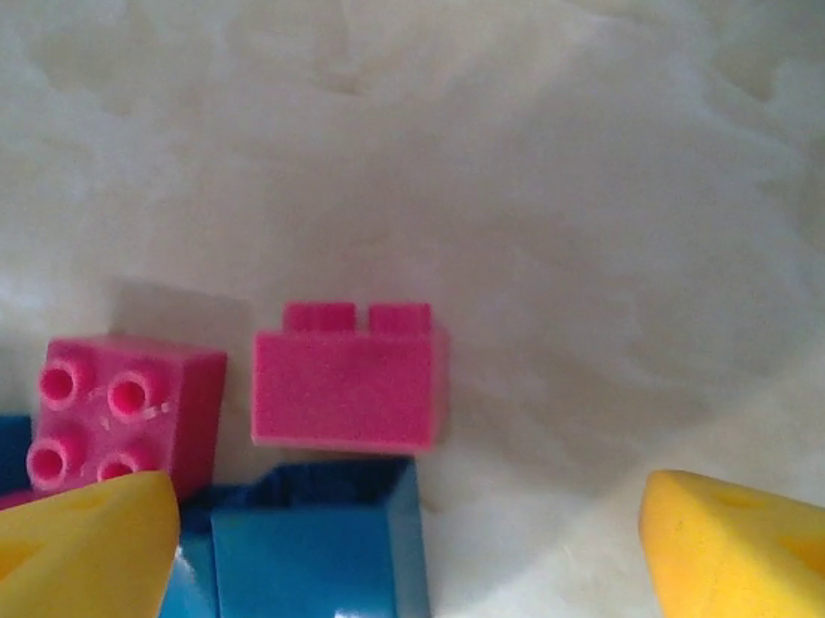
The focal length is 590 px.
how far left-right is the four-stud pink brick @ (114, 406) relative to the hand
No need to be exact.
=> left by 6 cm
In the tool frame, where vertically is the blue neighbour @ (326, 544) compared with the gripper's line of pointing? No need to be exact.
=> down by 1 cm
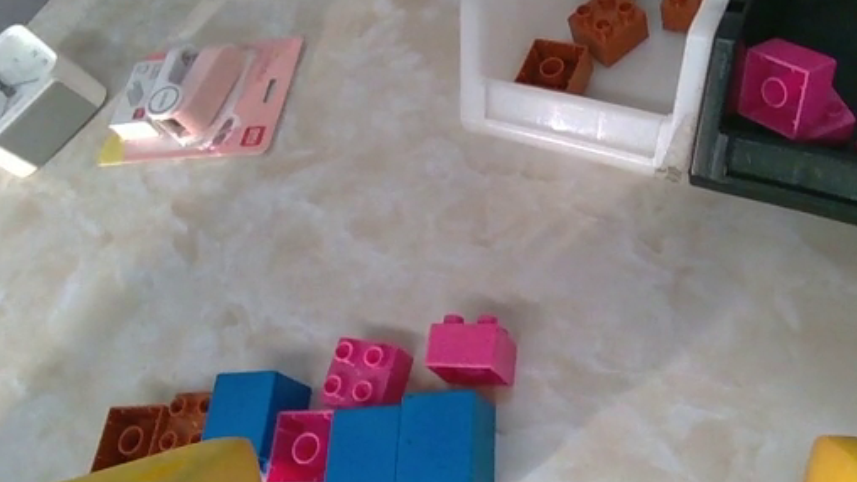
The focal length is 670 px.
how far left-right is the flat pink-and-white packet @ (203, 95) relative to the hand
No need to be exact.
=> left by 21 cm
